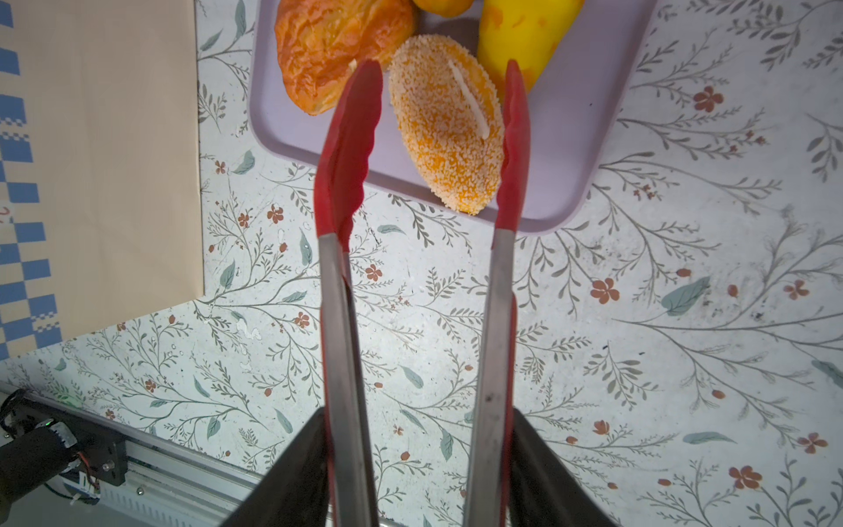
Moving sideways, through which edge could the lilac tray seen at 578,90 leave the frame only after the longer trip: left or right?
left

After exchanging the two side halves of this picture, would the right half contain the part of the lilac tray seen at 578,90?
no

